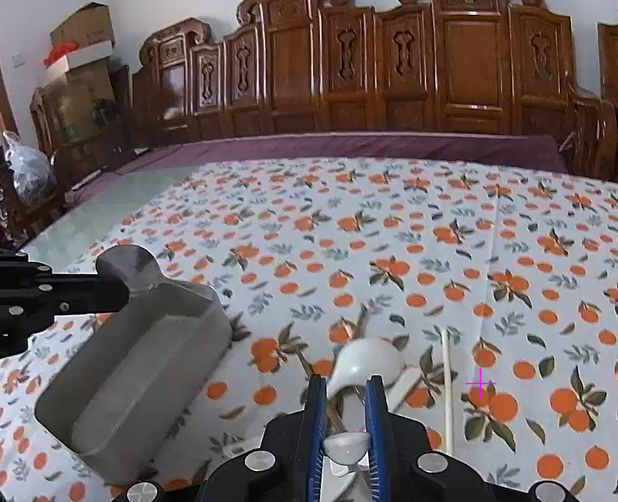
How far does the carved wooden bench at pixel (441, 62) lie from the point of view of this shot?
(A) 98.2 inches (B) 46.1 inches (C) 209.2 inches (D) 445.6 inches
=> (B)
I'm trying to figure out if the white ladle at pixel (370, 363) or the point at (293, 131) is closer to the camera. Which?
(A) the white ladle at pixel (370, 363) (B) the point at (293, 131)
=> (A)
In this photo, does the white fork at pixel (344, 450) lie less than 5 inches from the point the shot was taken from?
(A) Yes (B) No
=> (A)
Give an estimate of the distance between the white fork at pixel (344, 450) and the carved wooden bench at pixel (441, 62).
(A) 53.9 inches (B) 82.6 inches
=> (A)
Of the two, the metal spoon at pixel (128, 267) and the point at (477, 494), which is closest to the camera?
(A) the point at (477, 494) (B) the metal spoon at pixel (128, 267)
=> (A)
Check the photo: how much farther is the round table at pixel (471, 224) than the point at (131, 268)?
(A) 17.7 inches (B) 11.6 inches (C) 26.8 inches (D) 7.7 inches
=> (B)
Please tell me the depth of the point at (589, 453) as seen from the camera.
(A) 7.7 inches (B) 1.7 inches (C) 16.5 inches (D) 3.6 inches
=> (A)
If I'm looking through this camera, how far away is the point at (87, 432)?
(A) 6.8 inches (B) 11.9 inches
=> (B)
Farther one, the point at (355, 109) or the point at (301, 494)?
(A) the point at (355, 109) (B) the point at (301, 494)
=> (A)
